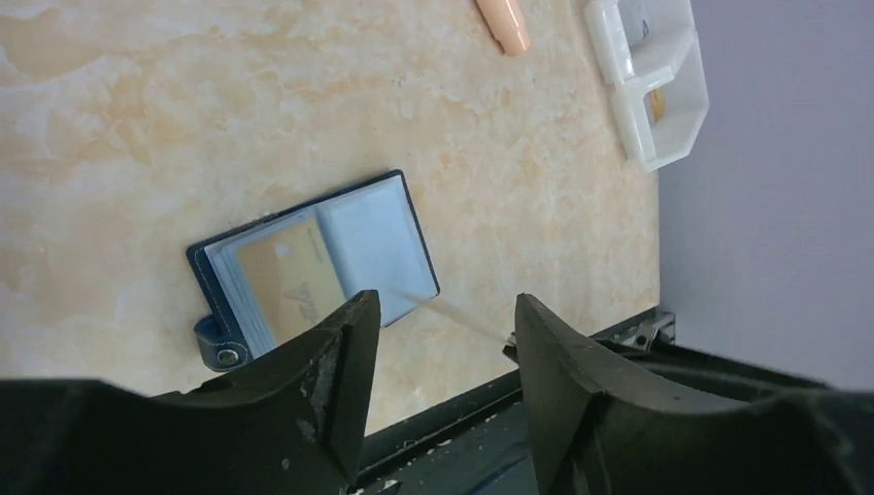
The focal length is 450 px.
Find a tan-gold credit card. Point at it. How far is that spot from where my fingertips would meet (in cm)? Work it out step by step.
Where the fingertips would meet: at (444, 305), depth ≈ 14.9 cm
Tan-gold credit card: at (287, 265), depth ≈ 26.9 cm
Forward = object depth - fingertip depth = 26.9 - 14.9 = 12.0 cm
Right of the fingertips ≈ -9.5 cm
Down from the fingertips ≈ -0.9 cm
Distance = sqrt(forward^2 + right^2 + down^2) = sqrt(12.0^2 + (-9.5)^2 + (-0.9)^2) = 15.3 cm
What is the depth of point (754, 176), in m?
0.703
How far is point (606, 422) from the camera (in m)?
0.061
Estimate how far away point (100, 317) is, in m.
0.214
